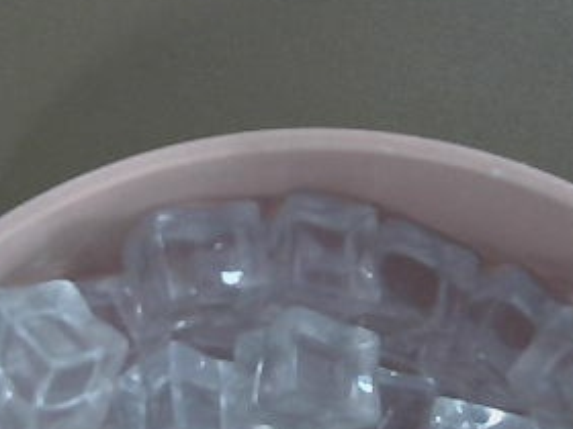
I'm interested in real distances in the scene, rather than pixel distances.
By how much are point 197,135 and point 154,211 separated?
0.250ft

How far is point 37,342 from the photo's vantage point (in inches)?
7.29

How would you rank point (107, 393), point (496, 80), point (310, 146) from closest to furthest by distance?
point (310, 146) → point (107, 393) → point (496, 80)

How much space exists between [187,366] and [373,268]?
0.044 meters

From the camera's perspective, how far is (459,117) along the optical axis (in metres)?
0.257

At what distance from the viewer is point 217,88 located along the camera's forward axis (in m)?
0.259

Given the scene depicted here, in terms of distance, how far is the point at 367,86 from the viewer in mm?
258

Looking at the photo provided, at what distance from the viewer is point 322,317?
0.642 ft

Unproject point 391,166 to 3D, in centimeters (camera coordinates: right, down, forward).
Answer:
(1.9, -0.9, 17.0)

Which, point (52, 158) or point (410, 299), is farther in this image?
point (52, 158)

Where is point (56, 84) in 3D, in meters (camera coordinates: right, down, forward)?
(-0.063, -0.036, 0.261)

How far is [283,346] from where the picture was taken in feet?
0.643

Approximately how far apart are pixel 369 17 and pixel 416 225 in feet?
0.299

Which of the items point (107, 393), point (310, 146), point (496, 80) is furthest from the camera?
point (496, 80)

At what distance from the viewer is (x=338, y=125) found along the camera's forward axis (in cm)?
25.7

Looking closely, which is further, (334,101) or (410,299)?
(334,101)

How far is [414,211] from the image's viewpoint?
0.602 ft

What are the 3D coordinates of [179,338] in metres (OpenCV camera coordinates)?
(-0.022, 0.026, 0.195)

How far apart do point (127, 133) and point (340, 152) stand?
10.6cm

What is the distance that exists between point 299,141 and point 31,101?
11.7 centimetres

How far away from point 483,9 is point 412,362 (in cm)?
10.9

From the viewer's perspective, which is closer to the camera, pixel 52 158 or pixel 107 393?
pixel 107 393

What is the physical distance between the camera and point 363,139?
0.548ft
